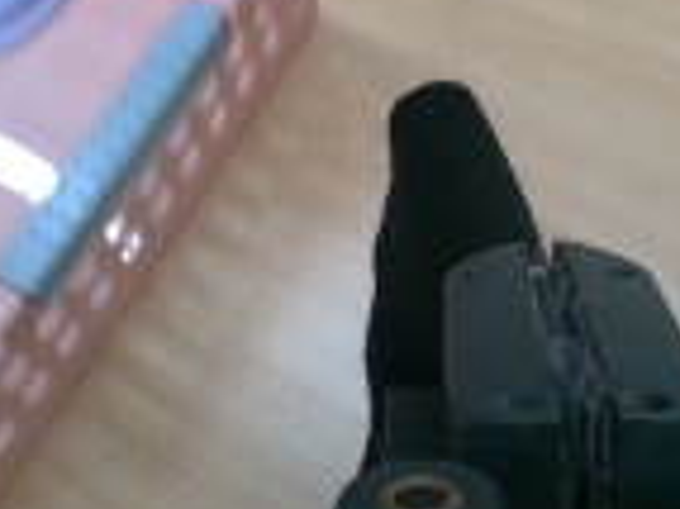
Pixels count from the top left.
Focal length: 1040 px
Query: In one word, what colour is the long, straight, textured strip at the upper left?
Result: Blue
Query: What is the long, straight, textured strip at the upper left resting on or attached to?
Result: The edge of the pink basket
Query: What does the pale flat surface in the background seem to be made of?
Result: It seems to be made of light wood or a wood-look material.
Query: Order the surface at (263, 130) and the pink basket near (106, 178) by distance to the camera: which is closest? Answer in JSON.
Result: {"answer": "pink basket near (106, 178)"}
